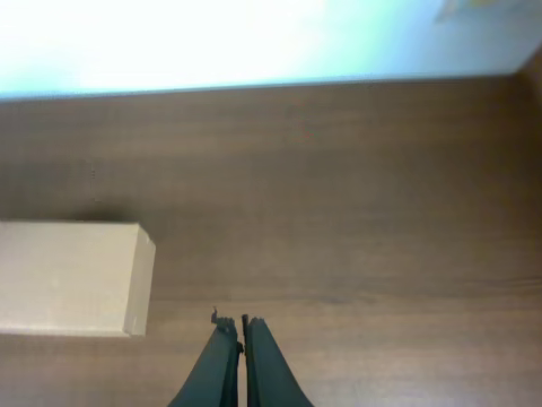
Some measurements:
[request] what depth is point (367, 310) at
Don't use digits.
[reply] five hundred forty-five millimetres
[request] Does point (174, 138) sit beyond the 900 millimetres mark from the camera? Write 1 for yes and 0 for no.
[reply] 0
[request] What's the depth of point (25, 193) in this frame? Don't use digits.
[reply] five hundred ninety-four millimetres
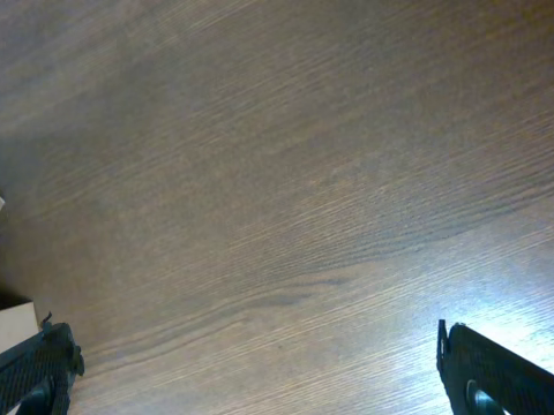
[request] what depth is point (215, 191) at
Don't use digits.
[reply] three hundred fifty-five millimetres
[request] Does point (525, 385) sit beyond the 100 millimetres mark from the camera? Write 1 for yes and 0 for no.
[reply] 0
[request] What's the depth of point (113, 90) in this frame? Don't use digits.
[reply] three hundred sixty-eight millimetres
